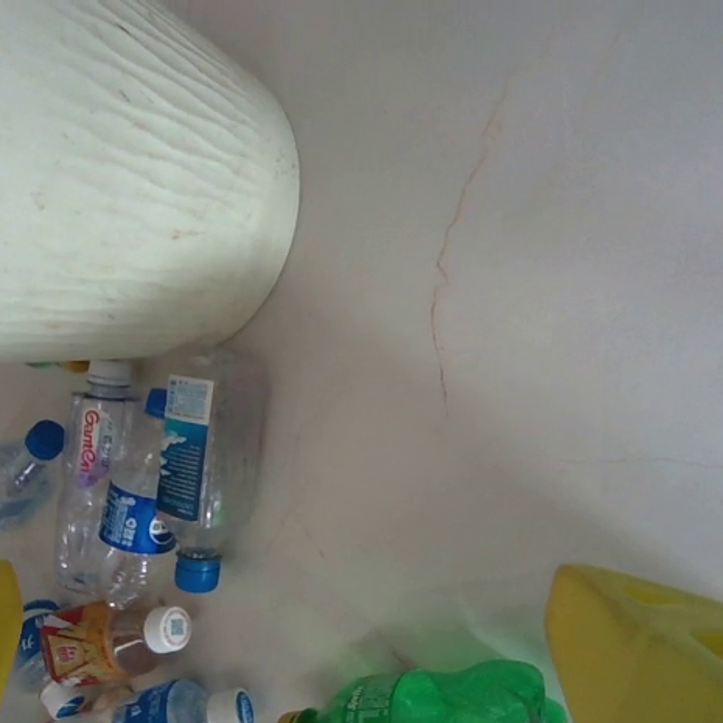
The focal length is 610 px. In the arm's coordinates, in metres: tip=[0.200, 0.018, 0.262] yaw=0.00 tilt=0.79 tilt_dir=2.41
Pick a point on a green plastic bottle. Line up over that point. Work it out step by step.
Green plastic bottle: pixel (490, 703)
Where the gripper would land: (592, 456)
Offset right in the picture ~ -0.037 m
Offset up in the picture ~ -0.116 m
Picture right, in the arm's axes = (cos(yaw), sin(yaw)) = (cos(0.00), sin(0.00)) = (1.000, 0.000)
Picture up, in the arm's axes = (-sin(yaw), cos(yaw)) = (0.000, 1.000)
Move = offset right * picture right + offset up * picture up = -0.037 * (1.000, 0.000) + (-0.116) * (0.000, 1.000) = (-0.037, -0.116) m
Goal = tip + move = (0.200, 0.018) + (-0.037, -0.116) = (0.163, -0.098) m
Length of the move = sqrt((-0.037)**2 + (-0.116)**2) = 0.122 m
Lined up before moving (within 0.02 m)? 0.122 >= 0.02, so no
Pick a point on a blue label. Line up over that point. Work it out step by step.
Blue label: pixel (131, 527)
Where the gripper would land: (592, 456)
Offset right in the picture ~ -0.279 m
Offset up in the picture ~ -0.064 m
Picture right, in the arm's axes = (cos(yaw), sin(yaw)) = (cos(0.00), sin(0.00)) = (1.000, 0.000)
Picture up, in the arm's axes = (-sin(yaw), cos(yaw)) = (0.000, 1.000)
Move = offset right * picture right + offset up * picture up = -0.279 * (1.000, 0.000) + (-0.064) * (0.000, 1.000) = (-0.279, -0.064) m
Goal = tip + move = (0.200, 0.018) + (-0.279, -0.064) = (-0.079, -0.046) m
Length of the move = sqrt((-0.279)**2 + (-0.064)**2) = 0.286 m
Lined up before moving (within 0.02 m)? 0.286 >= 0.02, so no
